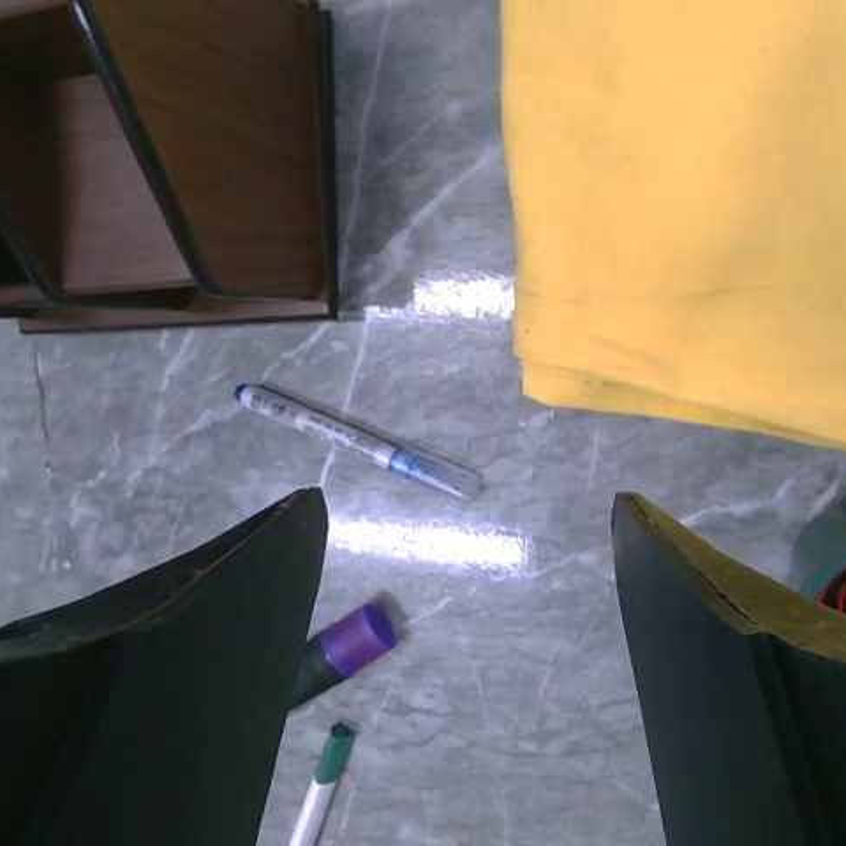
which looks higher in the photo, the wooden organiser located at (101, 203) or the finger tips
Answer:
the wooden organiser located at (101, 203)
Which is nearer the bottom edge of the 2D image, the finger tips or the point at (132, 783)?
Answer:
the point at (132, 783)
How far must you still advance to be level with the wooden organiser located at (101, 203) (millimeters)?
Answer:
151
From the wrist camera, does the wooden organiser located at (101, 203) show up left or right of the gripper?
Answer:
left
